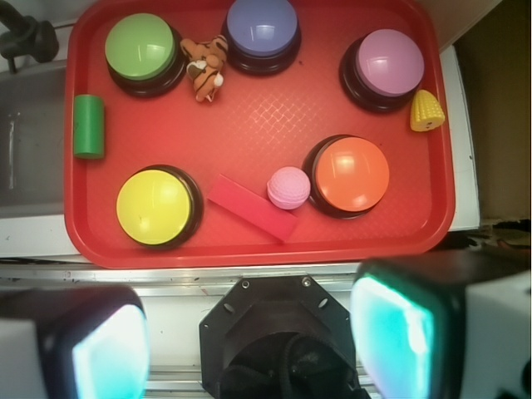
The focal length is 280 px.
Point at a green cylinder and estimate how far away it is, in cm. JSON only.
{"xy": [89, 127], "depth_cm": 26.2}
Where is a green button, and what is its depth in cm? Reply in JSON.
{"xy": [140, 47], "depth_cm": 25.7}
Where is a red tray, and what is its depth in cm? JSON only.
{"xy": [249, 248], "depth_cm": 28.0}
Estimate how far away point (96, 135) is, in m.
0.266
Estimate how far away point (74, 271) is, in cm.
28.1
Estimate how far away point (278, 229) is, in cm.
27.1
